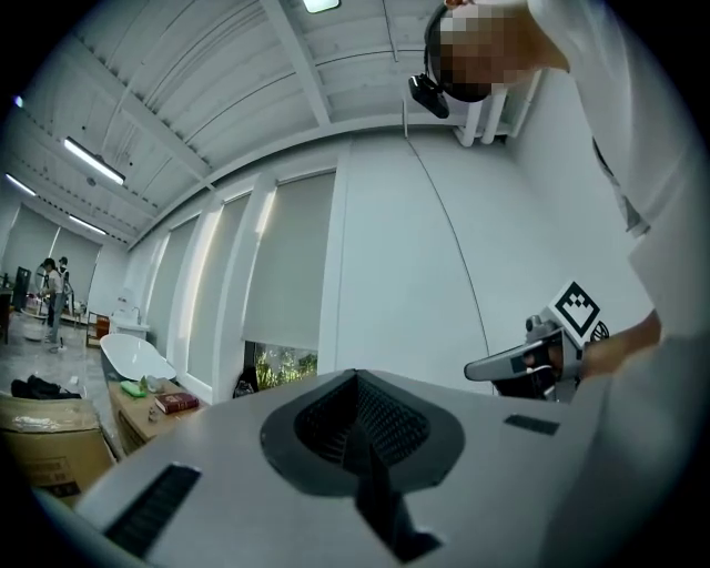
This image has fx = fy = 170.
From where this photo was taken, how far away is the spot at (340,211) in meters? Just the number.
1.06
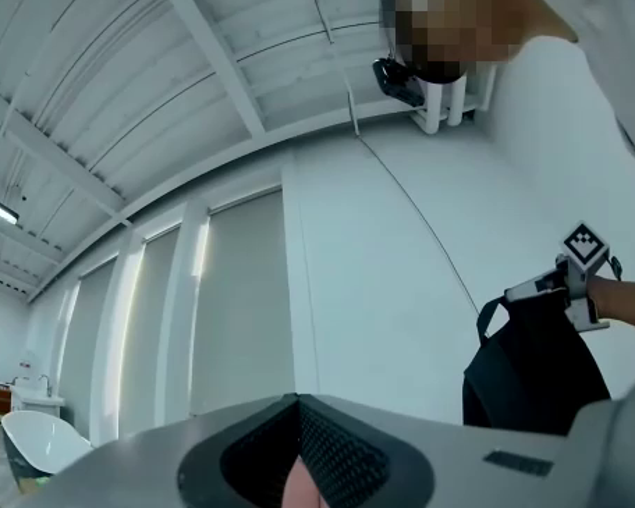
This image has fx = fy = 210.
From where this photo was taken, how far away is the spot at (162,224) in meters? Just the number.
1.82
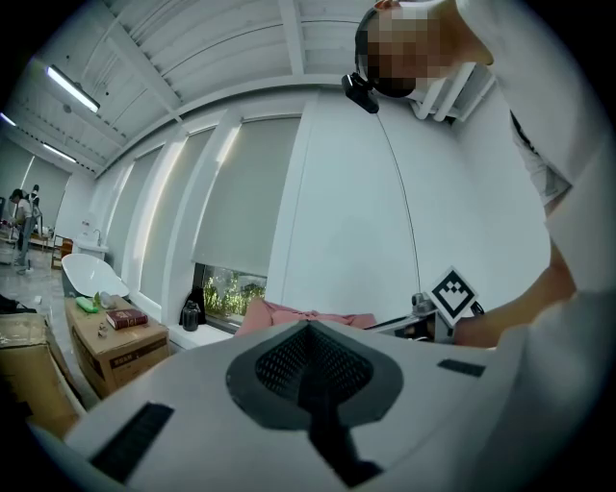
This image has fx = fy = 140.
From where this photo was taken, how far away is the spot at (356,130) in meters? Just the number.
0.93
